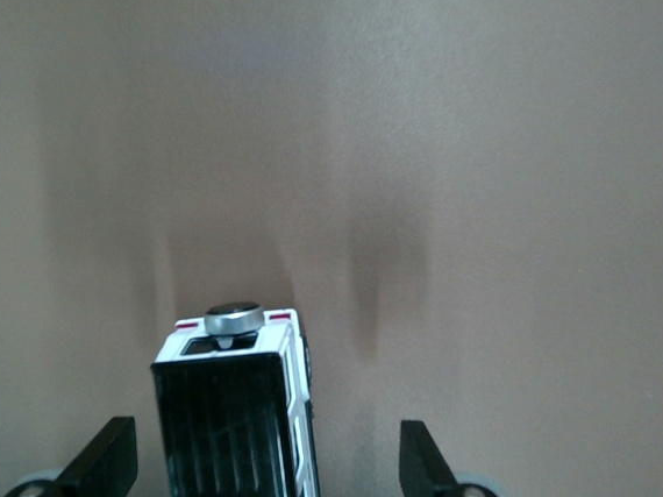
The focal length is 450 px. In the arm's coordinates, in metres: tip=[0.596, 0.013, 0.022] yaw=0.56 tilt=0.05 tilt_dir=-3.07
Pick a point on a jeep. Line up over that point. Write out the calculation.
Jeep: pixel (235, 440)
Where the gripper would land: (272, 430)
Offset right in the picture ≈ -0.008 m
Offset up in the picture ≈ 0.010 m (measured parallel to the ground, though from here the point appears below the landing spot)
Picture right, in the arm's axes = (cos(yaw), sin(yaw)) = (cos(0.56), sin(0.56)) = (0.847, 0.531)
Picture up, in the arm's axes = (-sin(yaw), cos(yaw)) = (-0.531, 0.847)
Move = offset right × picture right + offset up × picture up = -0.008 × (0.847, 0.531) + 0.010 × (-0.531, 0.847) = (-0.012, 0.004) m
Target = tip + move = (0.596, 0.013) + (-0.012, 0.004) = (0.584, 0.017) m
Distance to move = √((-0.012)² + 0.004²) = 0.013 m
Lined up to begin with (within 0.02 m)? 0.013 < 0.02, so yes
